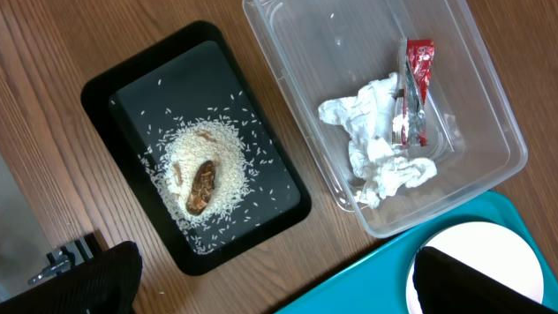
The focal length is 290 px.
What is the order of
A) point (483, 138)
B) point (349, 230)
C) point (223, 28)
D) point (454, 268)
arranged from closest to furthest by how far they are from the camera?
point (454, 268) → point (483, 138) → point (223, 28) → point (349, 230)

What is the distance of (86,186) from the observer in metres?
0.377

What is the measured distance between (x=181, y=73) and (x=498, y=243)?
0.489 meters

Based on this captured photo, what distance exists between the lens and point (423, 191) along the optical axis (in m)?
0.390

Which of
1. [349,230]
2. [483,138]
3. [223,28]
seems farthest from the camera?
[349,230]

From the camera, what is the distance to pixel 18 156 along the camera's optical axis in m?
0.370

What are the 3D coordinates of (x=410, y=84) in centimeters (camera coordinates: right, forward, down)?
(15.4, 33.4, -8.5)

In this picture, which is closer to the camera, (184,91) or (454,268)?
(454,268)

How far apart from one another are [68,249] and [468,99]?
53.3 cm

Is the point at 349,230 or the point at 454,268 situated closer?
the point at 454,268

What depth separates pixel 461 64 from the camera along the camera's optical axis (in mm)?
319

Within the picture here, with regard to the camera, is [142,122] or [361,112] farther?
[142,122]

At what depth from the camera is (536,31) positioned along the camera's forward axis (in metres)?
0.390

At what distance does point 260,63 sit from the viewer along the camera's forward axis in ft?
1.226

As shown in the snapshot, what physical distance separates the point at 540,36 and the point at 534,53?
2.4cm

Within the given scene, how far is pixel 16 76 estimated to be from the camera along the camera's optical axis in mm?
363

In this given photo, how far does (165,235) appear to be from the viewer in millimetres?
368

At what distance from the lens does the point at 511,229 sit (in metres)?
0.402

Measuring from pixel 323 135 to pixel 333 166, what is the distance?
0.147 feet

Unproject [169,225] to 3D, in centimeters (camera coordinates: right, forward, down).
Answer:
(-14.5, 37.9, 9.1)

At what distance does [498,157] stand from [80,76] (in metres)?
0.509

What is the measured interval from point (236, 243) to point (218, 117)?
0.562 feet

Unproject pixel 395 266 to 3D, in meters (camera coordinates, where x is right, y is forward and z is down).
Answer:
(0.164, 0.400, 0.154)
